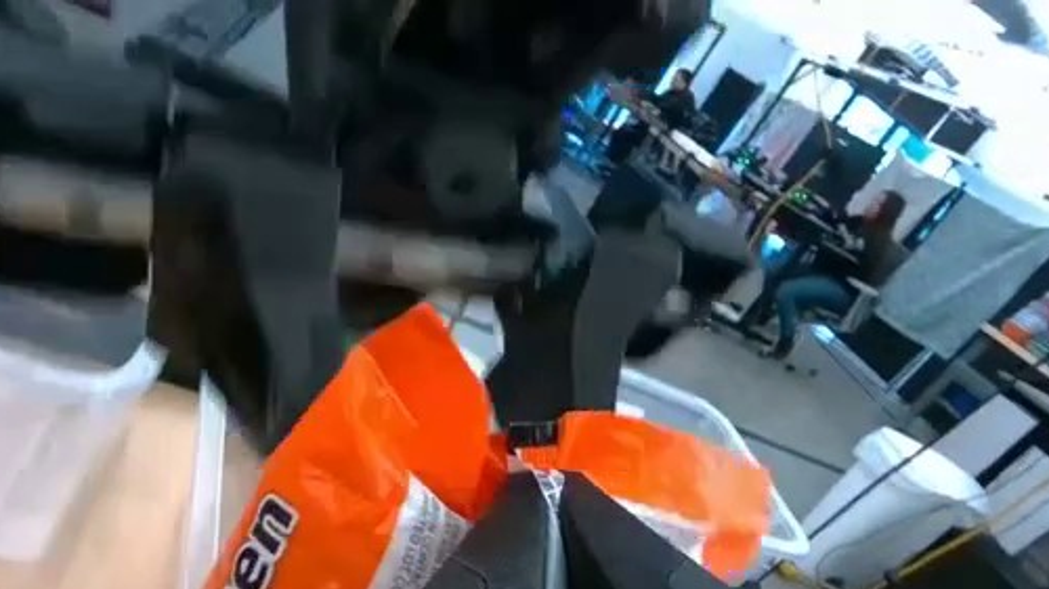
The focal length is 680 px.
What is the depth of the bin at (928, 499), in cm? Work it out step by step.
Actual size ≈ 61.0 cm
Edges: (846, 588), (939, 453)
Apparent size = √((939 - 846)² + (588 - 453)²) = 164 px
Depth = focal length × actual size / apparent size = 680 × 61.0 / 164 = 252.9 cm
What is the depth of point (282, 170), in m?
0.123
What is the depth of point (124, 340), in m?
0.490
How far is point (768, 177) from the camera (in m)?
4.528
